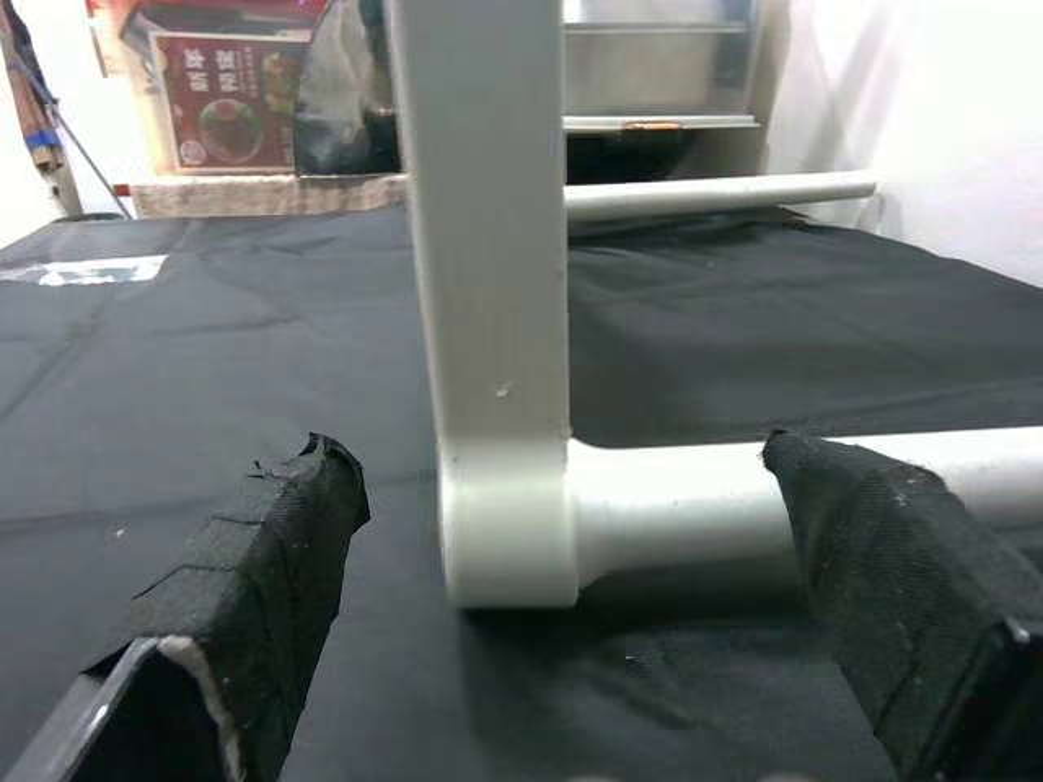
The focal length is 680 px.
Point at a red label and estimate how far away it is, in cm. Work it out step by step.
Location: (230, 85)
Endpoints: (223, 168), (230, 38)
Size in the image = sqrt((230 - 223)^2 + (168 - 38)^2) = 130 px
Real size: about 18.2 cm
Distance = focal length * real size / size in the image = 680 * 18.2 / 130 = 95.2 cm
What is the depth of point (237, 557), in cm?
6.9
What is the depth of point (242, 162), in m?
1.034
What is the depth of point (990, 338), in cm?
43.1
